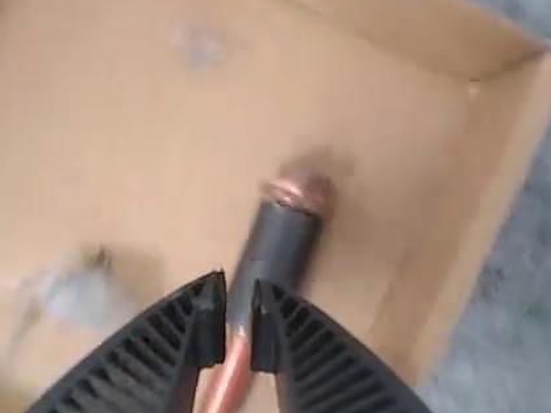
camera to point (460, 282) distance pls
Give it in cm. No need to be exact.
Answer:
13 centimeters.
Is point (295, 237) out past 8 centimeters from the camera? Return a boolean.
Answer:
True
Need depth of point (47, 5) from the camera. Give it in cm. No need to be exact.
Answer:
17 centimeters.
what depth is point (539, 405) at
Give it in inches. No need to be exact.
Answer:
6 inches.
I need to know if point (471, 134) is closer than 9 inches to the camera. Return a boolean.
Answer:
True
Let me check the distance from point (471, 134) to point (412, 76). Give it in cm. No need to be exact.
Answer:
2 centimeters.
